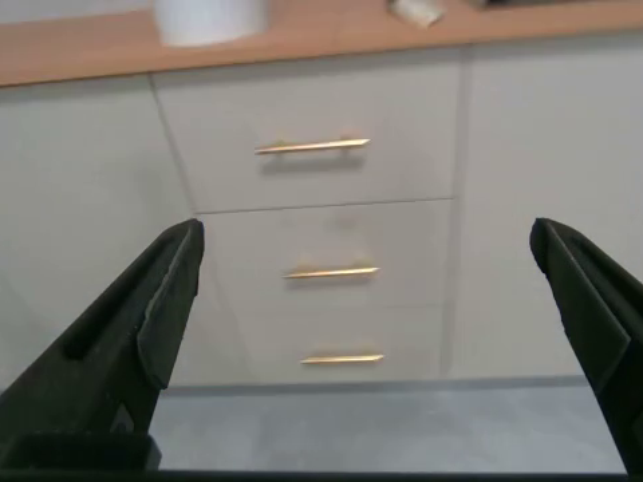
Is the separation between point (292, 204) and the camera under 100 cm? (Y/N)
Y

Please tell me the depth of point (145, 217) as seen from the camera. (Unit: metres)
0.705

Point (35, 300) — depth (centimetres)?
84.9

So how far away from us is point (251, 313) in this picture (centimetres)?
84.2

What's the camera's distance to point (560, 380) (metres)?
0.971

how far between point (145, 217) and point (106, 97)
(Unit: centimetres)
19.9

